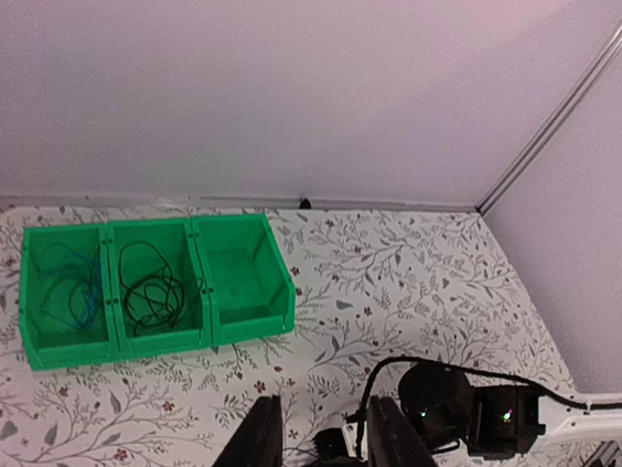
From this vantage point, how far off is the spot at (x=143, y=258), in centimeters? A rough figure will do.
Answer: Looking through the camera, the spot at (x=143, y=258) is about 52 centimeters away.
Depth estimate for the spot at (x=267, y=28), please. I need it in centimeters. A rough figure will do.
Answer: In camera coordinates, the spot at (x=267, y=28) has a depth of 45 centimeters.
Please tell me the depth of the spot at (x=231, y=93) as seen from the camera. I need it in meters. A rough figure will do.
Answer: The spot at (x=231, y=93) is at a depth of 0.52 meters.
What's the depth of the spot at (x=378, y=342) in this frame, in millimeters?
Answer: Along the camera's viewing axis, the spot at (x=378, y=342) is 600 millimeters out.
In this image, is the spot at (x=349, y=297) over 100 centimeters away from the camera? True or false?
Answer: false
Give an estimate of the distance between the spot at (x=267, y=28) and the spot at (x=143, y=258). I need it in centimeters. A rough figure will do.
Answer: The straight-line distance between the spot at (x=267, y=28) and the spot at (x=143, y=258) is 37 centimeters.
